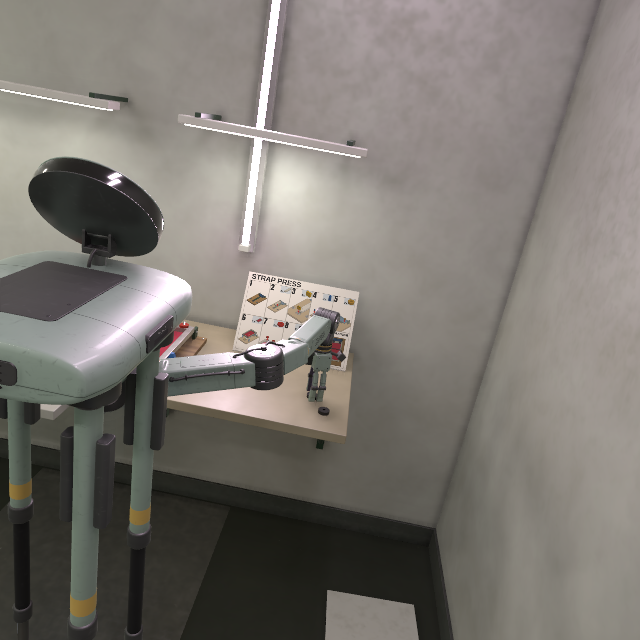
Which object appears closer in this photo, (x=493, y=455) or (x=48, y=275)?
(x=48, y=275)

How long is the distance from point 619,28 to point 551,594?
4.916 feet

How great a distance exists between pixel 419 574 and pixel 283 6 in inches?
86.85

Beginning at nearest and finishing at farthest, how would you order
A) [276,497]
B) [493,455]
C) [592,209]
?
[592,209], [493,455], [276,497]

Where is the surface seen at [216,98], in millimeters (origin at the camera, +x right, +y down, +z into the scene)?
(-362, -774, 1856)

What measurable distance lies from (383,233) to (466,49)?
2.145 feet

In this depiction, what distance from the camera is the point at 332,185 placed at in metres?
1.92

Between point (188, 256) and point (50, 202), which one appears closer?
point (50, 202)

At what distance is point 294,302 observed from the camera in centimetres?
197.8

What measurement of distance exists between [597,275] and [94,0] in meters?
1.80

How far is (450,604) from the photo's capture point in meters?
1.95

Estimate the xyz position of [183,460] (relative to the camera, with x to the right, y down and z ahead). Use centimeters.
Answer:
(-60.9, 62.7, 237.0)

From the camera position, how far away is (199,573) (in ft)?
6.68

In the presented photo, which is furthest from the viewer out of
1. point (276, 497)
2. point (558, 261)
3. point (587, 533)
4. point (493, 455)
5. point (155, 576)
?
point (276, 497)

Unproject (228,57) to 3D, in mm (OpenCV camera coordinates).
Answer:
(-312, -894, 1809)

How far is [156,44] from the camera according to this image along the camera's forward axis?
181.7cm

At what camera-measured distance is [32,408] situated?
3.658ft

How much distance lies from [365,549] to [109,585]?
40.68 inches

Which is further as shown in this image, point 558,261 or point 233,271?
point 233,271

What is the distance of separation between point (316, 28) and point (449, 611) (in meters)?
2.10

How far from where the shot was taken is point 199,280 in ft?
6.83

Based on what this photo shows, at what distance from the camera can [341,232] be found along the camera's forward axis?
1.97m

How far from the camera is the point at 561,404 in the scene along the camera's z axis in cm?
137.7
